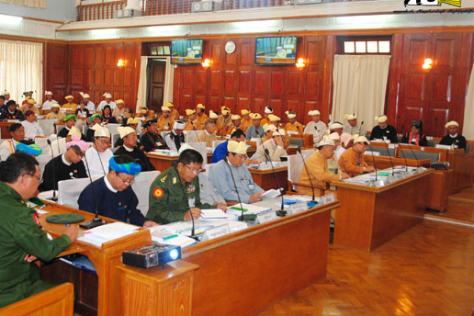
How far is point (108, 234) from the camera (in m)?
2.668
